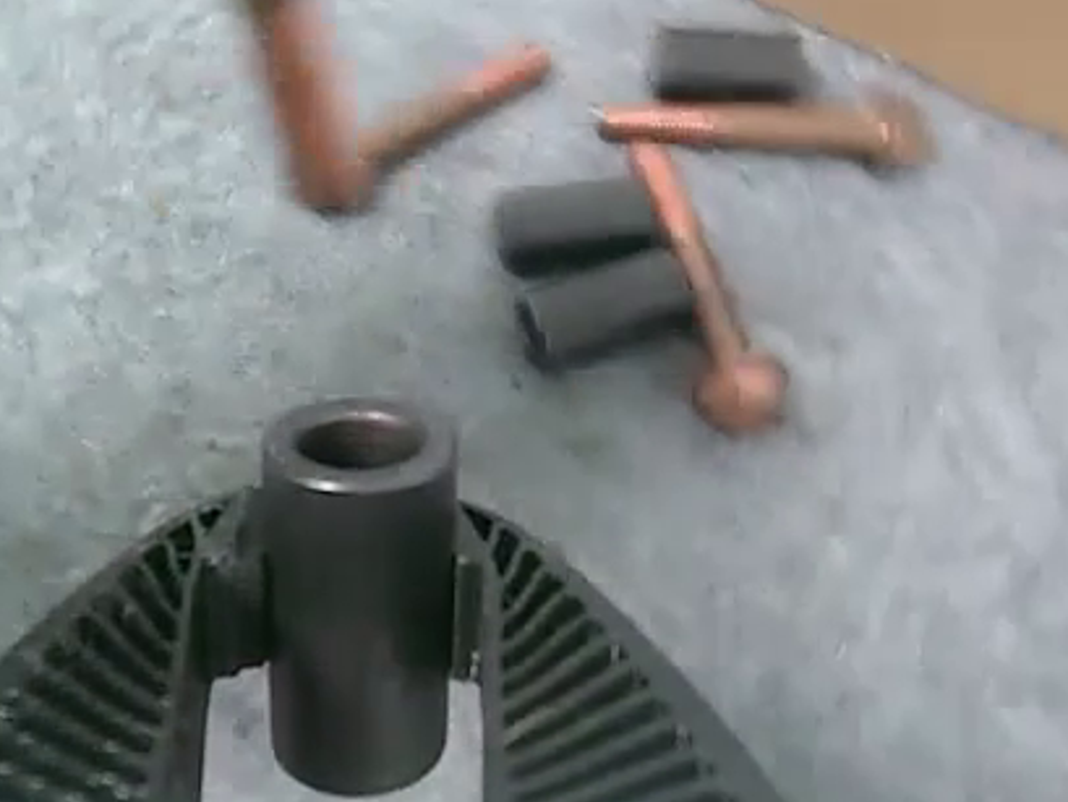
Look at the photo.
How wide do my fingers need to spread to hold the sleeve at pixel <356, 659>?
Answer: 1.9 centimetres
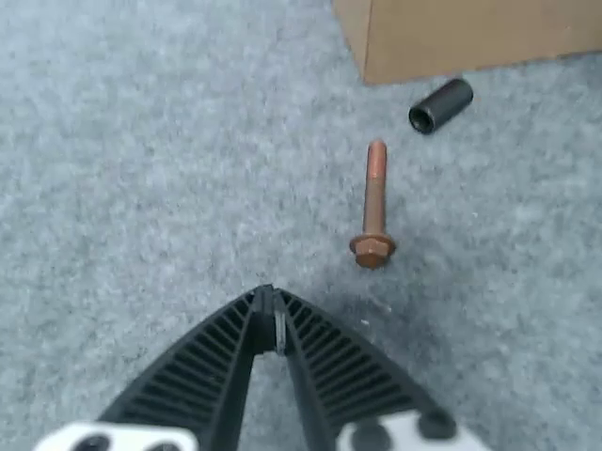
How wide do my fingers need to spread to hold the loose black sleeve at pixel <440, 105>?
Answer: 1.7 centimetres
